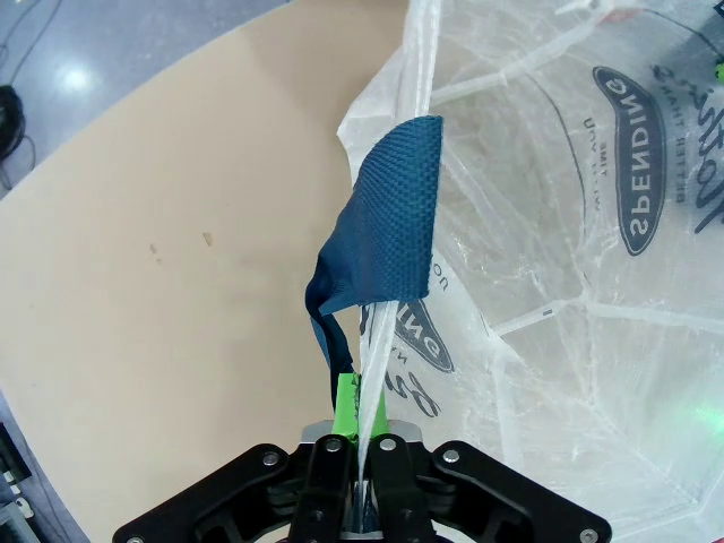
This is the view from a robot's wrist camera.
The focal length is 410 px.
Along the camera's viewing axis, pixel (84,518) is 378 mm out.
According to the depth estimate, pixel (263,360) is 372 mm from the camera.
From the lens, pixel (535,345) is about 377 mm away.
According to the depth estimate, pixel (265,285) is 368 mm from the camera.
